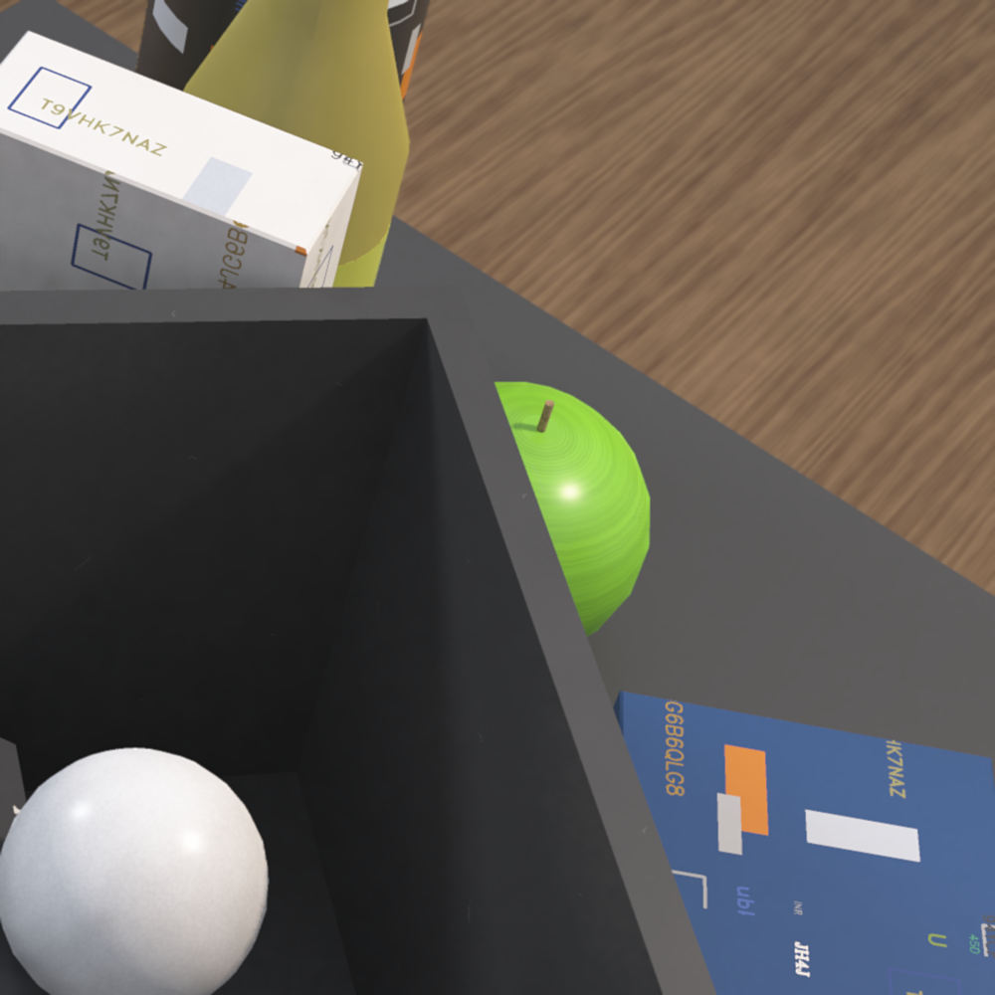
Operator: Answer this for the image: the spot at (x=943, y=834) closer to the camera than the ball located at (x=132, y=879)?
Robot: Nope
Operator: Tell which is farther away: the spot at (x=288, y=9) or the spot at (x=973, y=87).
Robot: The spot at (x=973, y=87)
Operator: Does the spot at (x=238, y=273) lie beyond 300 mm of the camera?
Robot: Yep
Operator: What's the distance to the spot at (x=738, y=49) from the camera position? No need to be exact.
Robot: Approx. 2689 mm
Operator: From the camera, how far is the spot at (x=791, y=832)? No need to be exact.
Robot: Approx. 688 mm
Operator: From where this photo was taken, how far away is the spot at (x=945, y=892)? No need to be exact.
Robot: Approx. 686 mm
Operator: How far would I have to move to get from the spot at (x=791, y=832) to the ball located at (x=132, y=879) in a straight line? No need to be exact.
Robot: Approx. 194 mm
